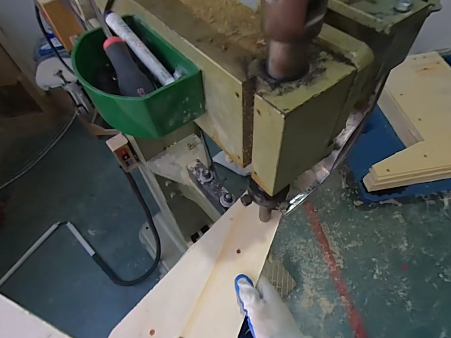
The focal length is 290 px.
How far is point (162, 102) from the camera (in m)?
0.280
